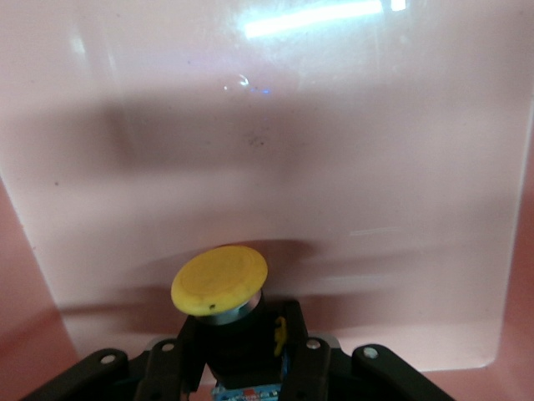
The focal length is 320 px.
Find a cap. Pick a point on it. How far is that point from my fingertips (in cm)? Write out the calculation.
Where the fingertips would meet: pixel (247, 319), depth ≈ 16.4 cm
Cap: pixel (219, 280), depth ≈ 12.8 cm
Ahead = object depth - fingertip depth = 12.8 - 16.4 = -3.6 cm
Right of the fingertips ≈ -0.9 cm
Down from the fingertips ≈ -2.9 cm
Total distance = √(ahead² + right² + down²) = √((-3.6)² + (-0.9)² + (-2.9)²) = 4.7 cm
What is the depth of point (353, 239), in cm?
14.2
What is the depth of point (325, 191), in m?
0.135
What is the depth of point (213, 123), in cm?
12.7
